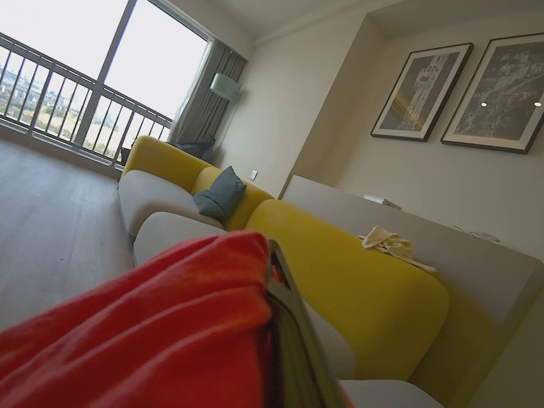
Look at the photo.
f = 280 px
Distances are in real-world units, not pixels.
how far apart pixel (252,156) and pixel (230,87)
111 centimeters
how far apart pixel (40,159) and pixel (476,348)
327 centimeters
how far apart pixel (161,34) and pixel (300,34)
152 centimeters
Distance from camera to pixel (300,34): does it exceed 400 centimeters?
No
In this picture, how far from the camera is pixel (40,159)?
240 centimeters
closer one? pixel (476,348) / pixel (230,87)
Pixel (476,348)
